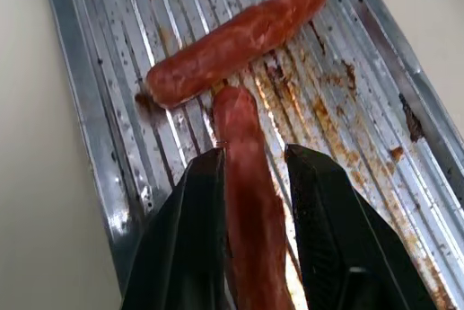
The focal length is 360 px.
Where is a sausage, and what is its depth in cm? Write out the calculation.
Position in the image: (267, 24)
Opposite edges: (224, 24), (247, 62)
Size in pixels = √((247 − 224)² + (62 − 24)²) = 44 px
Physical size ≈ 1.7 cm
Depth = focal length × physical size / size in pixels = 360 × 1.7 / 44 = 13.9 cm
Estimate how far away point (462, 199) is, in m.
0.15
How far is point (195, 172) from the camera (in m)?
0.08
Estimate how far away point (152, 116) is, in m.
0.13
